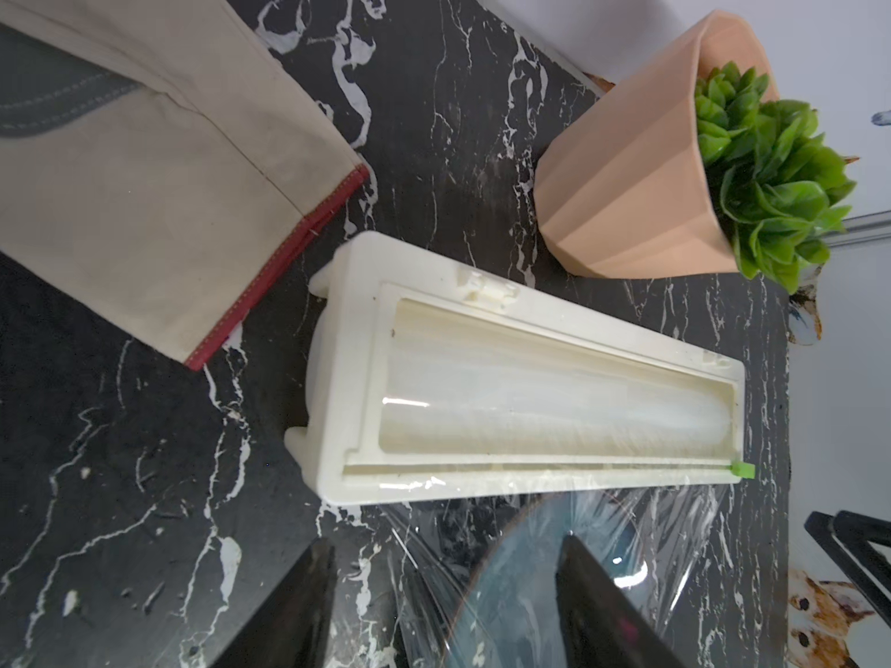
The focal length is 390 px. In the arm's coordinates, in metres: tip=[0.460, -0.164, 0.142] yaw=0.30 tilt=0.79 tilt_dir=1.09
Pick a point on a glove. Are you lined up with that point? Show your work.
Glove: pixel (117, 179)
Where the gripper would land, going straight down: (365, 500)
Offset right in the picture ≈ -0.077 m
Offset up in the picture ≈ 0.115 m
Picture right, in the arm's axes = (cos(yaw), sin(yaw)) = (cos(0.30), sin(0.30)) = (0.955, 0.296)
Picture up, in the arm's axes = (-sin(yaw), cos(yaw)) = (-0.296, 0.955)
Move = offset right × picture right + offset up × picture up = -0.077 × (0.955, 0.296) + 0.115 × (-0.296, 0.955) = (-0.108, 0.087) m
New position = tip + move = (0.460, -0.164) + (-0.108, 0.087) = (0.352, -0.077) m
Length of the move = √((-0.108)² + 0.087²) = 0.139 m
Lined up (within 0.02 m)? 0.139 ≥ 0.02, so no
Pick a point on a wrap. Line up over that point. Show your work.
Wrap: pixel (656, 528)
Where the gripper would land, going straight down: (365, 500)
Offset right in the picture ≈ 0.330 m
Offset up in the picture ≈ -0.105 m
Picture right, in the arm's axes = (cos(yaw), sin(yaw)) = (cos(0.30), sin(0.30)) = (0.955, 0.296)
Picture up, in the arm's axes = (-sin(yaw), cos(yaw)) = (-0.296, 0.955)
Move = offset right × picture right + offset up × picture up = 0.330 × (0.955, 0.296) + (-0.105) × (-0.296, 0.955) = (0.346, -0.003) m
New position = tip + move = (0.460, -0.164) + (0.346, -0.003) = (0.806, -0.167) m
Length of the move = √(0.346² + (-0.003)²) = 0.346 m
Lined up to begin with (within 0.02 m)? 0.346 ≥ 0.02, so no
